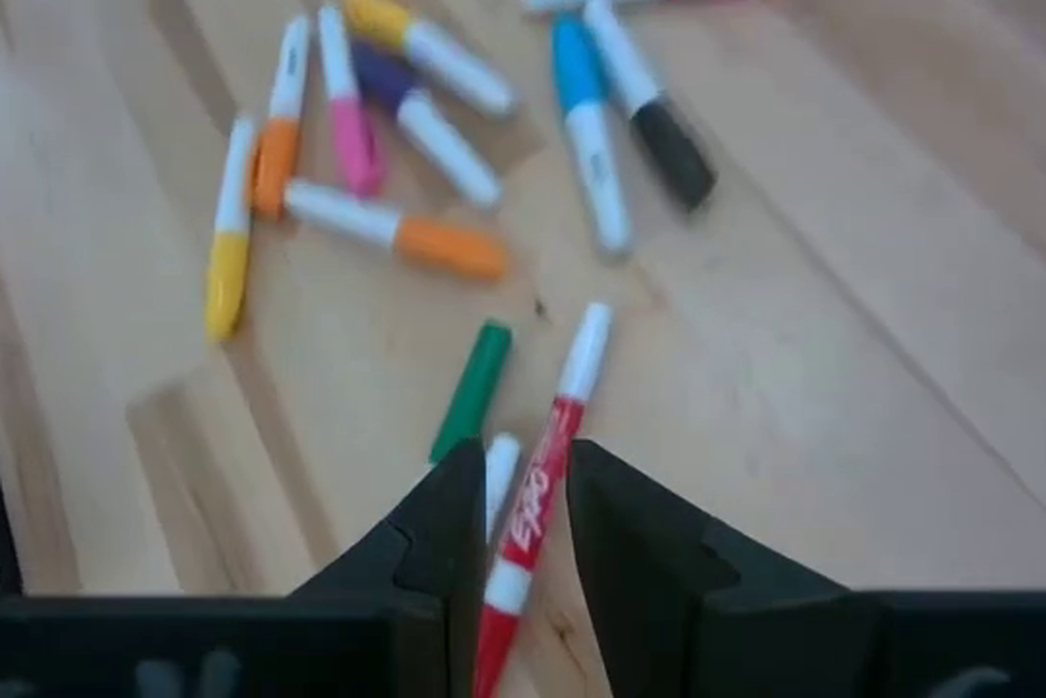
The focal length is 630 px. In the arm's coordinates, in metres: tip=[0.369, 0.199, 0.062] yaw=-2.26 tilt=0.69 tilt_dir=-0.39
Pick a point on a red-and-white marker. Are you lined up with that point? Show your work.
Red-and-white marker: pixel (535, 491)
Spot straight below the gripper: (563, 492)
Error right in the image ≈ -0.007 m
Error up in the image ≈ -0.001 m
Image right, in the arm's axes = (cos(yaw), sin(yaw)) = (cos(-2.26), sin(-2.26)) = (-0.636, -0.772)
Image up, in the arm's axes = (-sin(yaw), cos(yaw)) = (0.772, -0.636)
Move = error right * image right + error up * image up = -0.007 * (-0.636, -0.772) + (-0.001) * (0.772, -0.636) = (0.004, 0.006) m
Goal = tip + move = (0.369, 0.199) + (0.004, 0.006) = (0.373, 0.205) m
Distance to move = sqrt(0.004^2 + 0.006^2) = 0.007 m
Lined up (within 0.02 m)? 0.007 < 0.02, so yes
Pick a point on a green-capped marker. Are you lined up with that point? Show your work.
Green-capped marker: pixel (471, 394)
Spot straight below the gripper: (563, 492)
Error right in the image ≈ -0.026 m
Error up in the image ≈ 0.028 m
Image right, in the arm's axes = (cos(yaw), sin(yaw)) = (cos(-2.26), sin(-2.26)) = (-0.636, -0.772)
Image up, in the arm's axes = (-sin(yaw), cos(yaw)) = (0.772, -0.636)
Move = error right * image right + error up * image up = -0.026 * (-0.636, -0.772) + 0.028 * (0.772, -0.636) = (0.038, 0.002) m
Goal = tip + move = (0.369, 0.199) + (0.038, 0.002) = (0.407, 0.201) m
Distance to move = sqrt(0.038^2 + 0.002^2) = 0.038 m
Lined up (within 0.02 m)? 0.038 >= 0.02, so no
